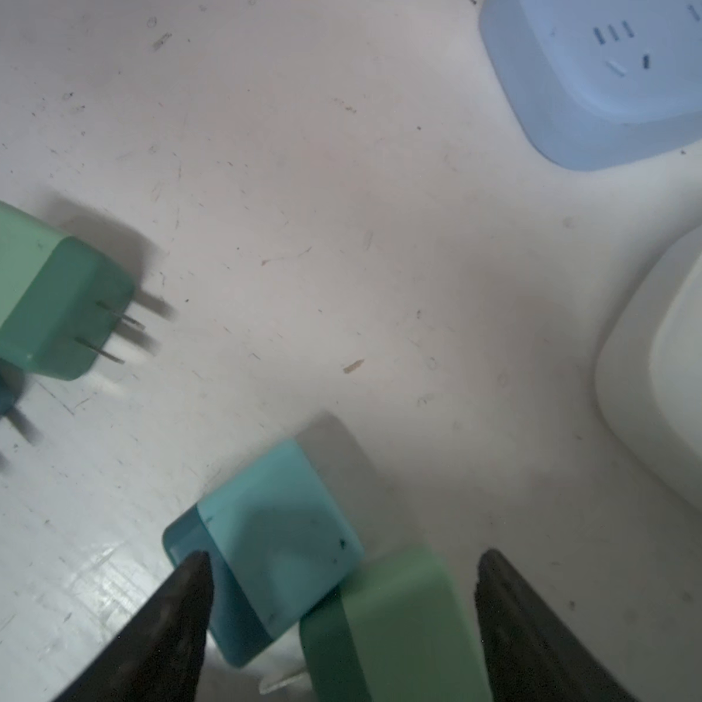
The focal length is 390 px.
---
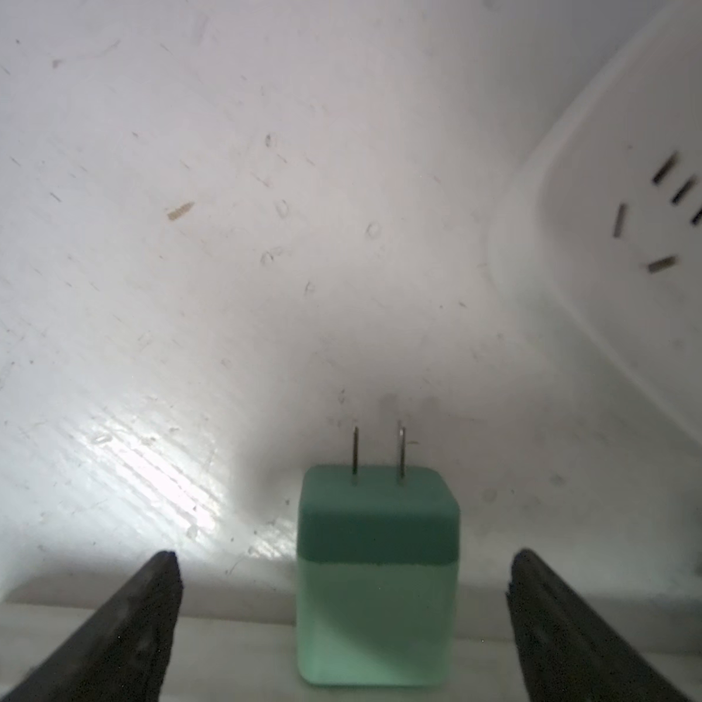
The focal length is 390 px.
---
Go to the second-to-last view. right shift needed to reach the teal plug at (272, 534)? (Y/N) N
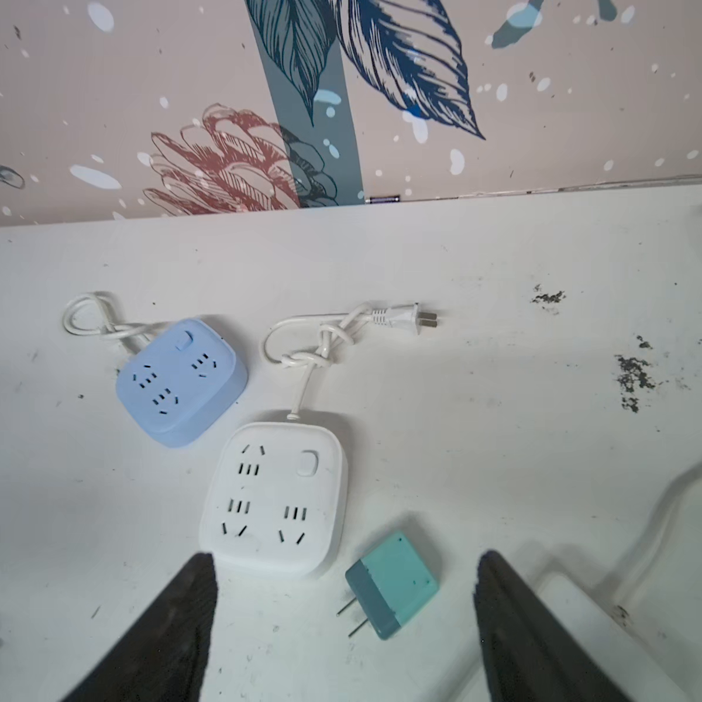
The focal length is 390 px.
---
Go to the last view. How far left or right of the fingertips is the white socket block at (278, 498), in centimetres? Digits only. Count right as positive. -4.5
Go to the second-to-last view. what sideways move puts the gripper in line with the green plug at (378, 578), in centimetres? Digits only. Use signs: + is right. +0.9
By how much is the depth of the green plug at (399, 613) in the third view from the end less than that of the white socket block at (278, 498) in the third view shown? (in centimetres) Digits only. 16.8
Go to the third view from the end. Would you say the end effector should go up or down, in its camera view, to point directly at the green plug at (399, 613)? down
